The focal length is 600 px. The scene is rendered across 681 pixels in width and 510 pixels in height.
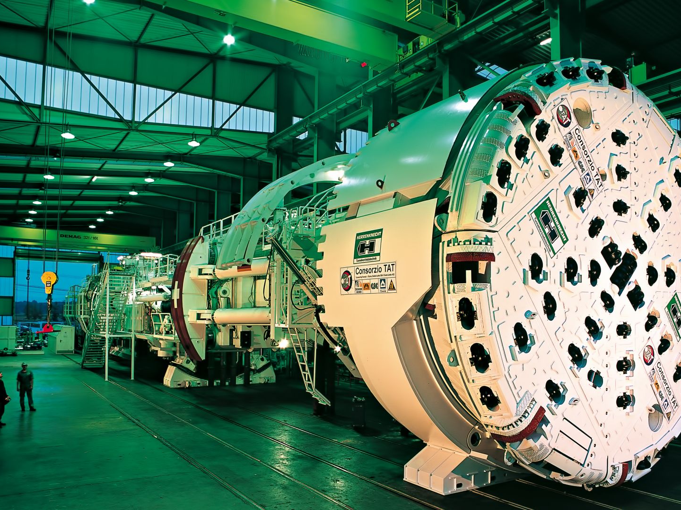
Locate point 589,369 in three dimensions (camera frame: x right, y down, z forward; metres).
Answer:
(2.84, 1.31, 6.75)

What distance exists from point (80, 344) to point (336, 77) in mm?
29649

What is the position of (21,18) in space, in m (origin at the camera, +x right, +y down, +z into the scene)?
(-11.03, -8.23, 21.09)

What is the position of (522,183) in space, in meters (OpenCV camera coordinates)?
(2.01, -0.79, 6.55)

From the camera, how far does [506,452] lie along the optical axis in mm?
6888

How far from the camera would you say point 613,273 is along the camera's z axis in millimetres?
7181

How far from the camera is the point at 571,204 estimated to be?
685cm

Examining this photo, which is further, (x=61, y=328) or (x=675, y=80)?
(x=61, y=328)

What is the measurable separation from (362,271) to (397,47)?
12698mm

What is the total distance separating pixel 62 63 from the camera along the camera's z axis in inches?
900

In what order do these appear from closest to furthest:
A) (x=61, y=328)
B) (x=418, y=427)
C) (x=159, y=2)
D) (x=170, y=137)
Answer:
(x=418, y=427), (x=159, y=2), (x=170, y=137), (x=61, y=328)

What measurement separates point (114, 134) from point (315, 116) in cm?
876

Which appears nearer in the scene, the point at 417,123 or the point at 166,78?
the point at 417,123

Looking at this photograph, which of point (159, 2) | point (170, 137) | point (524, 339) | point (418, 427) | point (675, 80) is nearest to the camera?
point (524, 339)

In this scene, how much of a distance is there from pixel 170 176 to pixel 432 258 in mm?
30002

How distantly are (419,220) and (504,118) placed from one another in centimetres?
145

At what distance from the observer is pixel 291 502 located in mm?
7499

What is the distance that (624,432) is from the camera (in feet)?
22.9

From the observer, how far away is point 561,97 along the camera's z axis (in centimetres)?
690

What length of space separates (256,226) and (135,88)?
42.5 ft

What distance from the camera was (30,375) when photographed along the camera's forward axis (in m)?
15.2

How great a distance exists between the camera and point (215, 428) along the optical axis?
1255 centimetres

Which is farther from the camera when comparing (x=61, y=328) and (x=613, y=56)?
(x=61, y=328)
